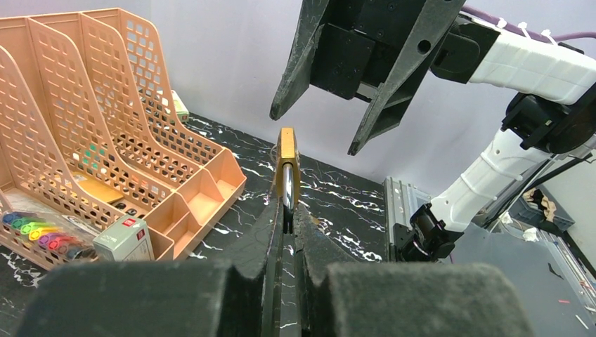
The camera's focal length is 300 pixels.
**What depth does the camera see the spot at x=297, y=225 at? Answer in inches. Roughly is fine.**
4 inches.

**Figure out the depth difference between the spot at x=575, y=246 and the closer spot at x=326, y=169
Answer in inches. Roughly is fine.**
57 inches.

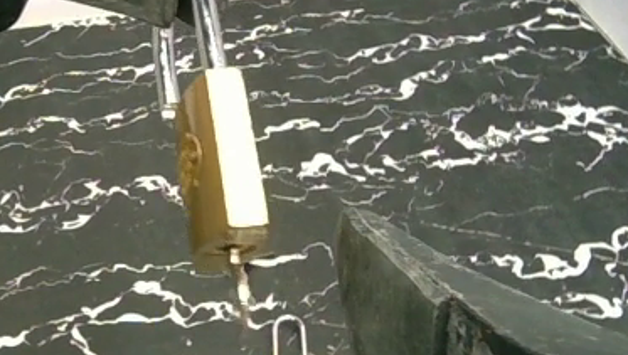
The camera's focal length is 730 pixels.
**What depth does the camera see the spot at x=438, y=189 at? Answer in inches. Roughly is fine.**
26 inches.

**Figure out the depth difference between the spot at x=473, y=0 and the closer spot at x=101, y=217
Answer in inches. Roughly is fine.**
10 inches.

